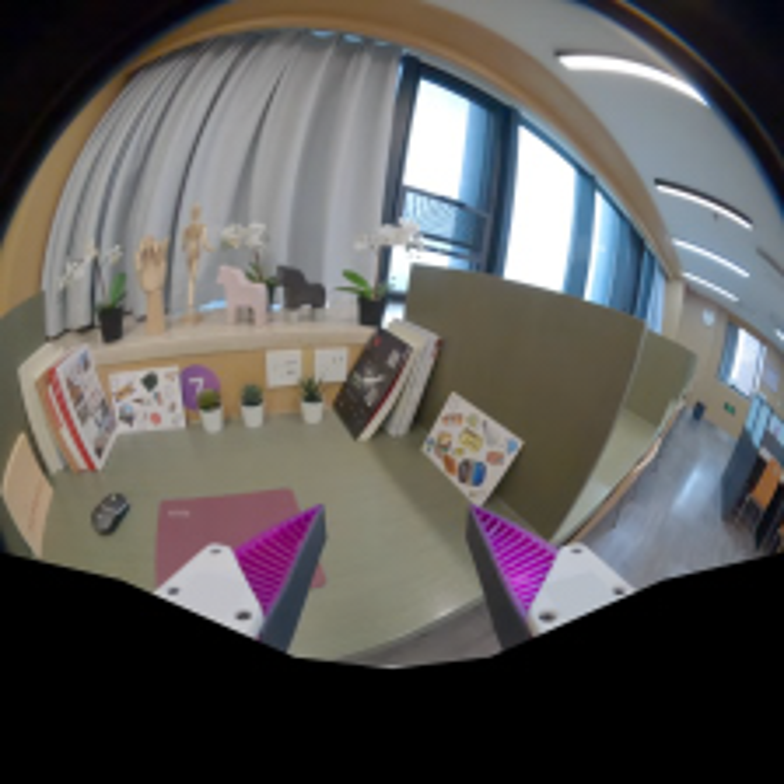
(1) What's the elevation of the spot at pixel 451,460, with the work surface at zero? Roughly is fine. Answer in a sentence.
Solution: Its height is 1 inch.
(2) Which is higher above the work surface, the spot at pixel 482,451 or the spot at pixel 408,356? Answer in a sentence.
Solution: It's the spot at pixel 408,356.
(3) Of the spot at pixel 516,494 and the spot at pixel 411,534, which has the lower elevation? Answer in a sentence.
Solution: It's the spot at pixel 411,534.
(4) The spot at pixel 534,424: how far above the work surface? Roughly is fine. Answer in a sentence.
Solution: Its height is 7 inches.
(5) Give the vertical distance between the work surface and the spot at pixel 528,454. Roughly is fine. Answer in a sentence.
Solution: It's 5 inches up.
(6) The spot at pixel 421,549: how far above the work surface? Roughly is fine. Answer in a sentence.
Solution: It's 0 inches up.
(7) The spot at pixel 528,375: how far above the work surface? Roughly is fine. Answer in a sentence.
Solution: Its height is 10 inches.
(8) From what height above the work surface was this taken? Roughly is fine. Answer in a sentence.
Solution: The camera is at 16 inches.
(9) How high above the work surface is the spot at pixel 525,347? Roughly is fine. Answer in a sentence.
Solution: Its height is 11 inches.
